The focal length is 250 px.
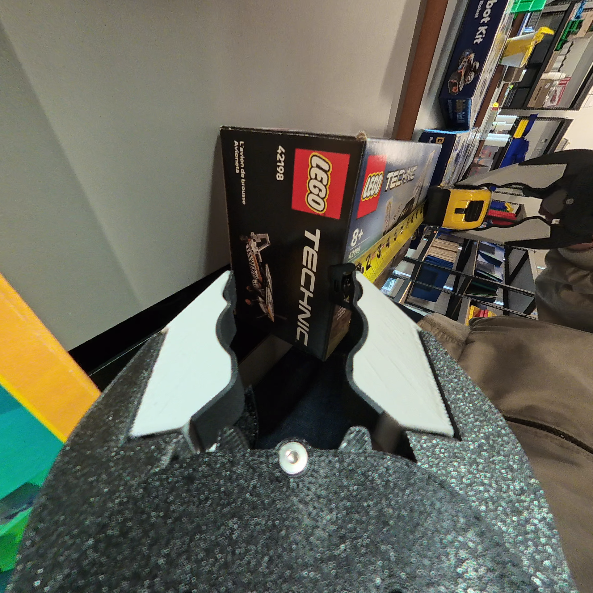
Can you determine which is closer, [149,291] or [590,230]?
[149,291]

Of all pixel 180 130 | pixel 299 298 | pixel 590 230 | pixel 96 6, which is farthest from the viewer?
pixel 590 230

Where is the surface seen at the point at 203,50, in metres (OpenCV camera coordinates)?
(-0.046, -0.123, 0.124)

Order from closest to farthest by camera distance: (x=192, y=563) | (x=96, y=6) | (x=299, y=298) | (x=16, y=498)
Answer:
(x=192, y=563) → (x=16, y=498) → (x=96, y=6) → (x=299, y=298)

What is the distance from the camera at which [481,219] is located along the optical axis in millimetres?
312

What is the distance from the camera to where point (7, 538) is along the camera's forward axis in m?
0.069

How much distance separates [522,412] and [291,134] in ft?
1.031

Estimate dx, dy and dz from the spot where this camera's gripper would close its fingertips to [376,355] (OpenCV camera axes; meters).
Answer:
(0.026, 0.034, -0.072)

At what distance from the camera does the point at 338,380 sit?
28.9 centimetres

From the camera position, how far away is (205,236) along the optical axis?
0.539 feet

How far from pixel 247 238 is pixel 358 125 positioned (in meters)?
0.228

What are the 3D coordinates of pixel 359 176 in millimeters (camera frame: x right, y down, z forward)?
(30, -57, 118)

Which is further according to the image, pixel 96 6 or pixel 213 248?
pixel 213 248

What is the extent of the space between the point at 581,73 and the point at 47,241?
6849 mm

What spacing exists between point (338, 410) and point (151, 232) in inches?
8.95

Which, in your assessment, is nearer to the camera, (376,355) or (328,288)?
(376,355)

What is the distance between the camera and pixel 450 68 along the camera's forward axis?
45.1cm

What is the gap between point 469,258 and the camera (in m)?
3.120

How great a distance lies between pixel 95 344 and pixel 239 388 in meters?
0.103

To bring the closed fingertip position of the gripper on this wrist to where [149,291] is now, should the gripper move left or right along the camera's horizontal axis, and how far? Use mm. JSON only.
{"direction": "left", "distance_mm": 85}

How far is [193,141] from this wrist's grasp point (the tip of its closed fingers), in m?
0.091

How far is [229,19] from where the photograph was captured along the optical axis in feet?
0.423

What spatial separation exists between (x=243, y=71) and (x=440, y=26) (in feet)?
1.262

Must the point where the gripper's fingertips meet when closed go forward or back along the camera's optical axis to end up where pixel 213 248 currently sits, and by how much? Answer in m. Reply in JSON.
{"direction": "forward", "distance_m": 0.020}

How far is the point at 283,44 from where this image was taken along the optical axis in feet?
0.535

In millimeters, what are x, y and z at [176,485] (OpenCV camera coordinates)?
(-23, 36, 47)

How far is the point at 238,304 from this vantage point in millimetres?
207
